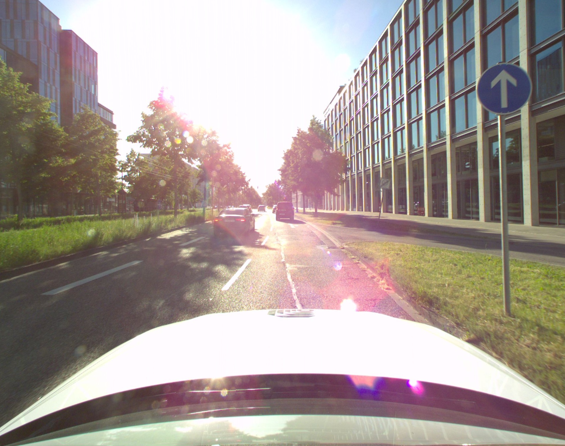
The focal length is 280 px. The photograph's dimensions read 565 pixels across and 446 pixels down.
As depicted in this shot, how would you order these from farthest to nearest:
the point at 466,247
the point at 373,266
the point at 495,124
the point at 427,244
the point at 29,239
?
the point at 495,124, the point at 427,244, the point at 466,247, the point at 29,239, the point at 373,266

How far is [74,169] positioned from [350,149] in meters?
43.4

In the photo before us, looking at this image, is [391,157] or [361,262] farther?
[391,157]

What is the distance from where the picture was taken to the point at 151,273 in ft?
21.6

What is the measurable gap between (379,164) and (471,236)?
28.5 meters

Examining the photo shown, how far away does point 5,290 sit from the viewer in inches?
211

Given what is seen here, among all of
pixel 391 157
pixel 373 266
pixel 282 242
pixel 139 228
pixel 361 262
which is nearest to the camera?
pixel 373 266

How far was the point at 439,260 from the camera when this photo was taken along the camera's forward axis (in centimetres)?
696

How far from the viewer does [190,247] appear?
1046 cm

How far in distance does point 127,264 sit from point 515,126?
81.7 ft

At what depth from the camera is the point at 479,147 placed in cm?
2104

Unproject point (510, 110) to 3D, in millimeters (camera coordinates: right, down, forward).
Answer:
(2683, -1311, 3210)

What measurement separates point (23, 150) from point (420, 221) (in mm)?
30048

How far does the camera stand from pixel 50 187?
37282mm

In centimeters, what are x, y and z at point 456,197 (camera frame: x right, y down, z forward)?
(1524, -223, 2458)

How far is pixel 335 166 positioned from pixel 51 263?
24809 millimetres

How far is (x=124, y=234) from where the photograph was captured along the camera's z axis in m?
11.6

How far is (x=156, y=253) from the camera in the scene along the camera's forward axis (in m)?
9.33

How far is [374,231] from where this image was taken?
1566 centimetres

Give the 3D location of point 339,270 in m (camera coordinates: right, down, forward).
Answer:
(1.33, 1.07, 6.67)

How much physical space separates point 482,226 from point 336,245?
1263 centimetres

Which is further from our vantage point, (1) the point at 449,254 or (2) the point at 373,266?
(1) the point at 449,254

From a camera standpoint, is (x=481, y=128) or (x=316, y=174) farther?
(x=316, y=174)
